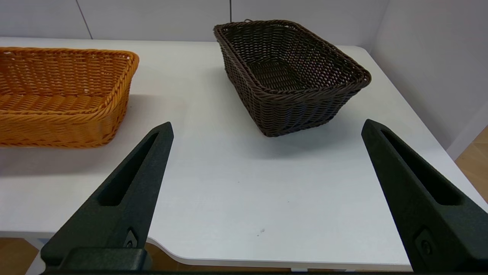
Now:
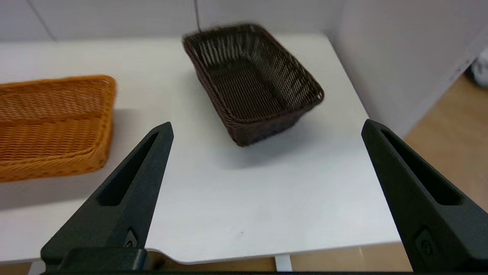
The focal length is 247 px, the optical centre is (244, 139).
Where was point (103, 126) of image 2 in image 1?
[116, 91]
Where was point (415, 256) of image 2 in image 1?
on the gripper
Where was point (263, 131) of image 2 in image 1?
[296, 115]
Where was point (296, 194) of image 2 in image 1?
[336, 192]
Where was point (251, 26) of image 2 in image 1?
[285, 22]
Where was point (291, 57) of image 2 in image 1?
[329, 46]
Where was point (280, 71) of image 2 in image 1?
[316, 63]
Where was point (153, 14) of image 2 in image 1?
[187, 15]
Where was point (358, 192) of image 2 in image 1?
hidden
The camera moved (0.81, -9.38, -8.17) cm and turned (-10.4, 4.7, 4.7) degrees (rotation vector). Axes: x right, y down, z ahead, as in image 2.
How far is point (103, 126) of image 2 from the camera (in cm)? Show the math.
In image 1: (116, 91)
Lens distortion: small
Without the rotation = (116, 91) rotated by (10.4, -4.7, -4.7) degrees = (76, 51)
Disparity in y = 51 − 126 = -75 px
Pixels from centre = 51 − 139 = -88 px
Depth = (focal length × move down − pixels from centre × move ahead) ÷ disparity = (247 × (-9.38) − (-88) × (-8.17)) ÷ (-75) = (-2316.86 − 718.96) ÷ (-75) = -3035.82 ÷ (-75) = 40.5 cm
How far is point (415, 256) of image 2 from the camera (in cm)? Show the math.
In image 1: it moves with the camera, so can't triangulate
Depth by eye ≈ 8.3 cm
